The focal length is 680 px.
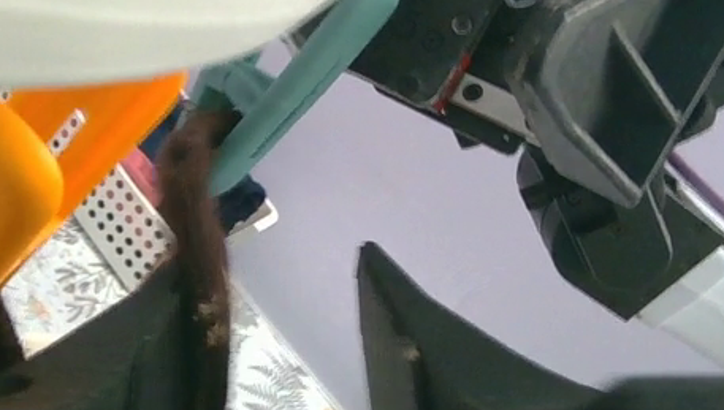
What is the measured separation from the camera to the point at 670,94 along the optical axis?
18.1 centimetres

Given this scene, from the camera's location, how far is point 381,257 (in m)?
0.137

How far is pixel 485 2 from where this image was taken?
0.199m

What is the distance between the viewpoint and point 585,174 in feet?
0.561

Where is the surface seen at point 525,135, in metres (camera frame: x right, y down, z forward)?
(0.047, -0.021, 0.203)

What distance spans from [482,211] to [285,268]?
25.3 centimetres

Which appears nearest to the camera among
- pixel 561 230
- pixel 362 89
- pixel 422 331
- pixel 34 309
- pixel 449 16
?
pixel 422 331

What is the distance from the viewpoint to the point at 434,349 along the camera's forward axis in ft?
0.295

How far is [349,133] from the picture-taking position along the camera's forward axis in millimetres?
810

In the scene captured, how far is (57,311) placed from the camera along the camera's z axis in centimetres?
56.1

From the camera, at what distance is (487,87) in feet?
0.670

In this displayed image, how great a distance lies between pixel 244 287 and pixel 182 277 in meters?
0.769

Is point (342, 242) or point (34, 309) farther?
point (342, 242)

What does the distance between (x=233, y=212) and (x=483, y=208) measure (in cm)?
28.6

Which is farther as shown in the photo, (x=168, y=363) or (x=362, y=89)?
(x=362, y=89)

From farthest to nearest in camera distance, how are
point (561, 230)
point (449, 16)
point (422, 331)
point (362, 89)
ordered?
1. point (362, 89)
2. point (561, 230)
3. point (449, 16)
4. point (422, 331)

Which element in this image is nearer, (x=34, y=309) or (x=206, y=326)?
(x=206, y=326)

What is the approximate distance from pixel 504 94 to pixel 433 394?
0.467 ft

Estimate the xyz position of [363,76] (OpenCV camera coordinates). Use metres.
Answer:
(0.000, -0.039, 0.206)

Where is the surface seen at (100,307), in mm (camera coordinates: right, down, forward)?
(-237, 93, 602)

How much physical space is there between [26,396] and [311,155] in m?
0.765

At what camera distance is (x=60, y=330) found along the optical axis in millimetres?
551

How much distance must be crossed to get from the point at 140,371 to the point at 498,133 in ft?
0.493
